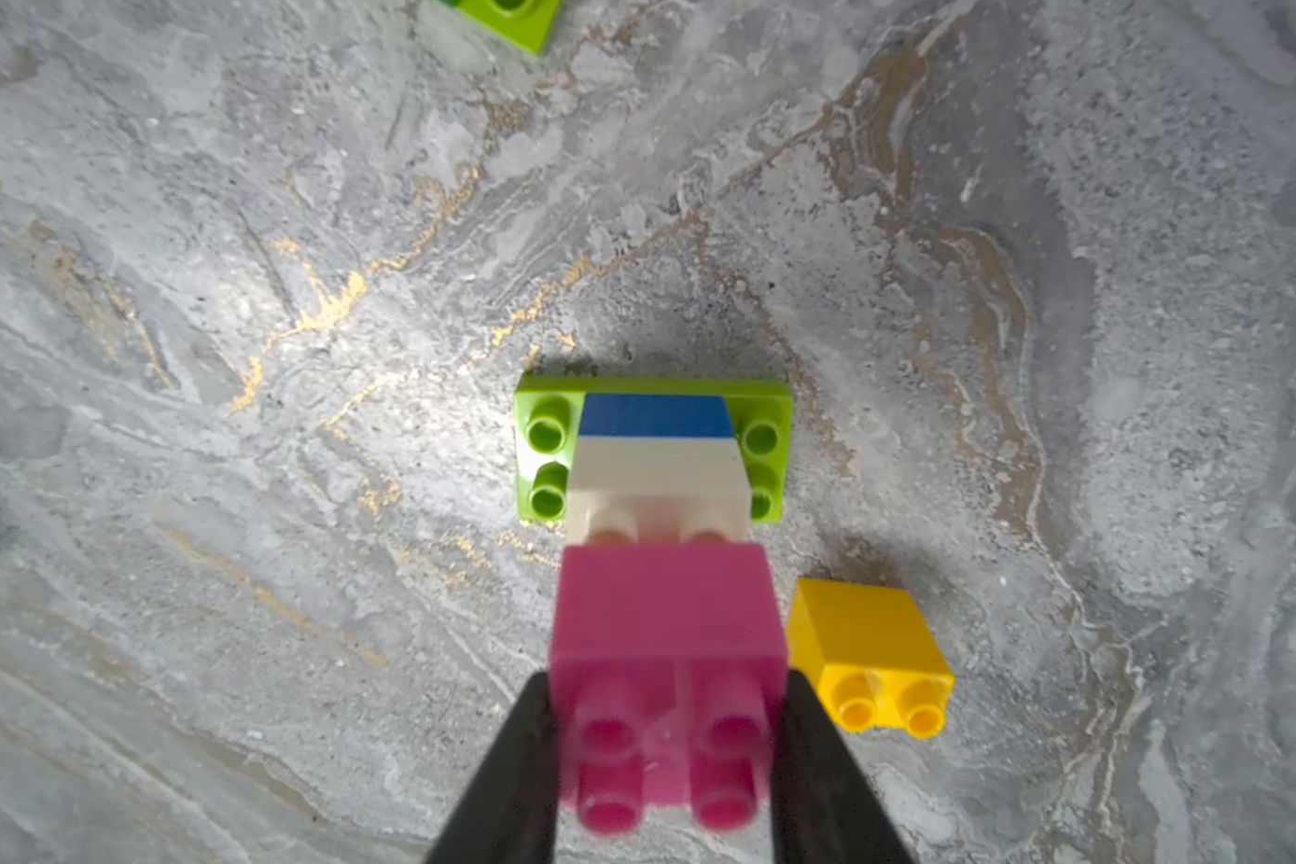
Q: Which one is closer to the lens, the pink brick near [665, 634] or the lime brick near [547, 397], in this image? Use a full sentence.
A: Of the lime brick near [547, 397] and the pink brick near [665, 634], the one nearer the lens is the pink brick.
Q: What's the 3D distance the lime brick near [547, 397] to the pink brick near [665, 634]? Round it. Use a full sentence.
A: The segment joining the lime brick near [547, 397] and the pink brick near [665, 634] has a length of 7 centimeters.
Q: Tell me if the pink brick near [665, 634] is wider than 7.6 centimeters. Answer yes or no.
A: No.
